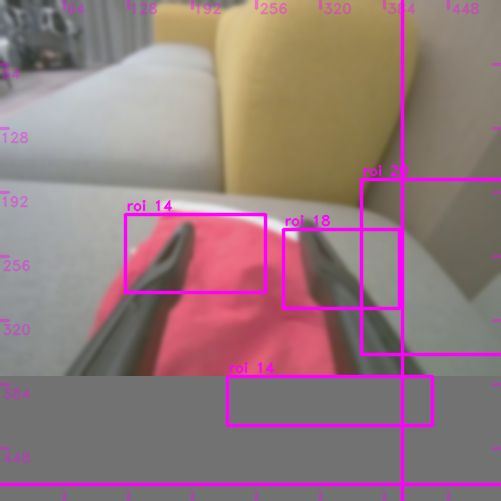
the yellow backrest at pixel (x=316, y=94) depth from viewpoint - 442 mm.
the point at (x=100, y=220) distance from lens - 306 mm.
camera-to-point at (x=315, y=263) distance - 87 mm.
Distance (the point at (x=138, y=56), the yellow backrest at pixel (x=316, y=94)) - 1683 mm.
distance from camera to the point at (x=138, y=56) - 1716 mm.
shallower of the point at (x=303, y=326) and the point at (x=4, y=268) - The point at (x=303, y=326).
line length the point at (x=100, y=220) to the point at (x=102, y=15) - 3679 mm.
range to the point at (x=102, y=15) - 2988 mm.
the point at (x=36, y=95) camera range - 1920 mm.
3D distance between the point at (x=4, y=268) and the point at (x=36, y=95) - 2325 mm.
